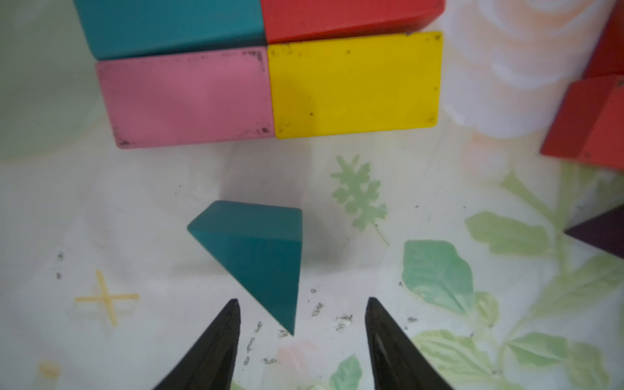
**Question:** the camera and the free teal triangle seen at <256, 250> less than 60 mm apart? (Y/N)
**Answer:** N.

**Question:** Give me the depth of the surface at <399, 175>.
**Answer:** The depth is 101 mm.

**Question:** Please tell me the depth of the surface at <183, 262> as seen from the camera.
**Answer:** Close to 110 mm.

